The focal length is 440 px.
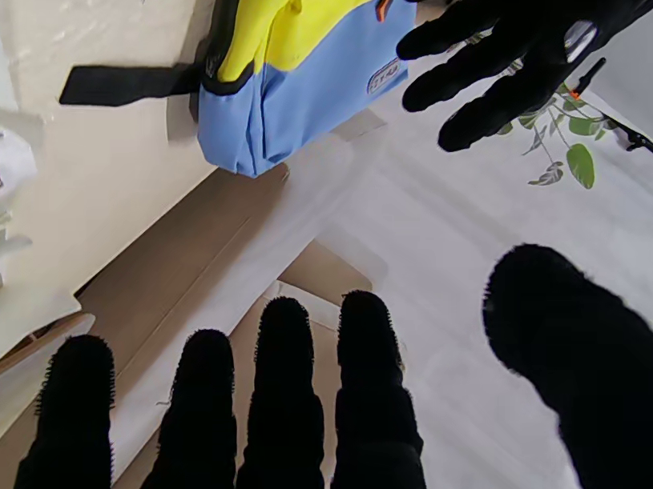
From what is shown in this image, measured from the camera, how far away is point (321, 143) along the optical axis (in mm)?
750

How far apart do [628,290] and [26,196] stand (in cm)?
93.9

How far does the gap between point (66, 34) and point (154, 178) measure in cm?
21.3

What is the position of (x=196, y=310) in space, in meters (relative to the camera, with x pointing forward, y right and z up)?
(0.558, -0.169, -0.086)

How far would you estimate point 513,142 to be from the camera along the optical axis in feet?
3.055

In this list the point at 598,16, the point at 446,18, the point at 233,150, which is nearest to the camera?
the point at 598,16

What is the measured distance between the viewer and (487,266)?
0.742 m

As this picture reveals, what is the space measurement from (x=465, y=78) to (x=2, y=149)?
24.9 centimetres

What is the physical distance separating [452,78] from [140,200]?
0.299 m

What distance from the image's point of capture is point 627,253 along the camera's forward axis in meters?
0.884

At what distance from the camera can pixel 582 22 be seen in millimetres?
188

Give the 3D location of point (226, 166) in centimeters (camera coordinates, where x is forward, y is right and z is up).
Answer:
(39.9, -9.3, 7.2)

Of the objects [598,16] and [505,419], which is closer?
[598,16]

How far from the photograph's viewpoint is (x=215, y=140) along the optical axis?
37.0 centimetres

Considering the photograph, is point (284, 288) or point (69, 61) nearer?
point (69, 61)

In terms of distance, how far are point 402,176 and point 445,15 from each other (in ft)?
1.668

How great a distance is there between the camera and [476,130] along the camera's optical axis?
0.239 meters

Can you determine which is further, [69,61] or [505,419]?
[505,419]

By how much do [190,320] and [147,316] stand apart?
0.054 m

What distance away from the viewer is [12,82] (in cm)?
18.5

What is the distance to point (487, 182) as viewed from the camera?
2.765 ft

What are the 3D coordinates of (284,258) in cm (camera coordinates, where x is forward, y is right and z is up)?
(62.6, -6.2, -2.0)

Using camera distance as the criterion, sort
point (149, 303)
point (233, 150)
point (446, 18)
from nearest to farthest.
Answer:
point (446, 18)
point (233, 150)
point (149, 303)
